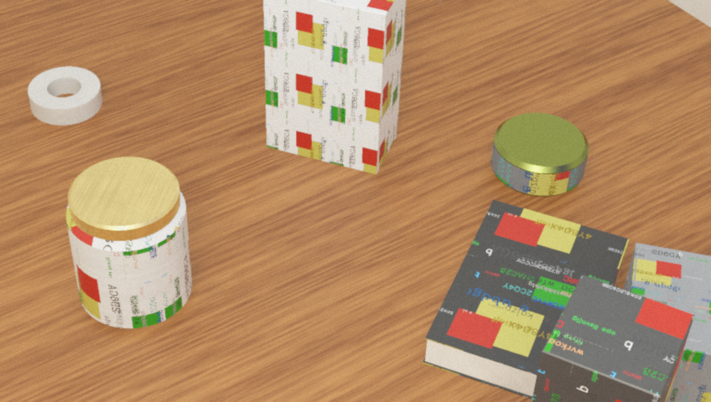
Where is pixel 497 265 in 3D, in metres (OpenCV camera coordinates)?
(0.114, 0.052, 0.975)

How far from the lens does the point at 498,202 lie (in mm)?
1032

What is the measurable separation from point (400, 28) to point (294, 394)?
13.15 inches

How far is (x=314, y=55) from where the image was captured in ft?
3.392

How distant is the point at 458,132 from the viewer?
114.7 centimetres

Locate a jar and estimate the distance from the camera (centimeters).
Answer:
(129, 242), 88.8 centimeters

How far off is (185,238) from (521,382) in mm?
277

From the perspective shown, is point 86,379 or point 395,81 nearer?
point 86,379

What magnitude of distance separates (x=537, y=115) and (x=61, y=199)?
1.422 feet

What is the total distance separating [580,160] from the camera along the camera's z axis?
1070mm

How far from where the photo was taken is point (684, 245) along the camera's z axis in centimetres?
104.1

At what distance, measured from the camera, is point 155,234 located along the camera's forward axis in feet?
2.936

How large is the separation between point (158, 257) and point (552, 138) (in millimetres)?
384

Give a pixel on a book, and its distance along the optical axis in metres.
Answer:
(516, 294), 0.952 metres

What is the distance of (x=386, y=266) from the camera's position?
101.0cm

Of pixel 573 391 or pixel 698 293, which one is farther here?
pixel 698 293

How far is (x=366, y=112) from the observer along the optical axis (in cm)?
105.4

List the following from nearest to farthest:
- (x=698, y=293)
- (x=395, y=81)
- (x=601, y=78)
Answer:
1. (x=698, y=293)
2. (x=395, y=81)
3. (x=601, y=78)

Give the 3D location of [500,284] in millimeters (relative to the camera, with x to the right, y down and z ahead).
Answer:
(114, 66, 959)
